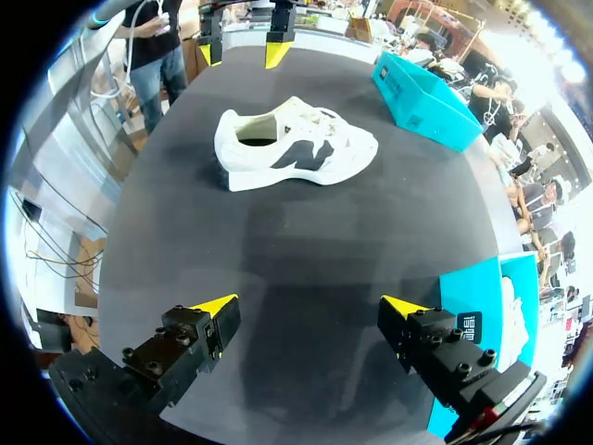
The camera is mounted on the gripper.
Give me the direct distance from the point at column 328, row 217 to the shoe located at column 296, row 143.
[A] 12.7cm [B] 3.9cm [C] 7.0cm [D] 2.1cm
[A] 12.7cm
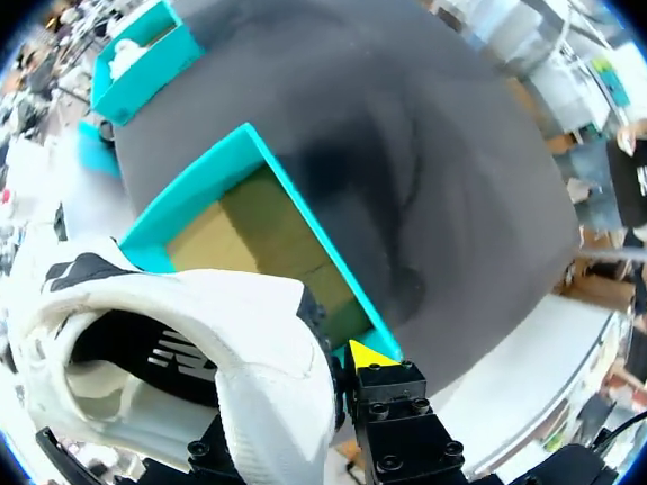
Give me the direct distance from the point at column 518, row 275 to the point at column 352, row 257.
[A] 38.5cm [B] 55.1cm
[A] 38.5cm
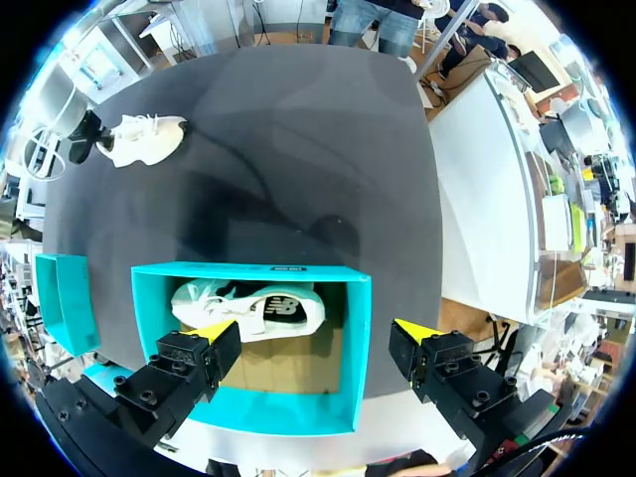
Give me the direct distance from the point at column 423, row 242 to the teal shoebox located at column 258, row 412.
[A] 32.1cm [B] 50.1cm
[B] 50.1cm
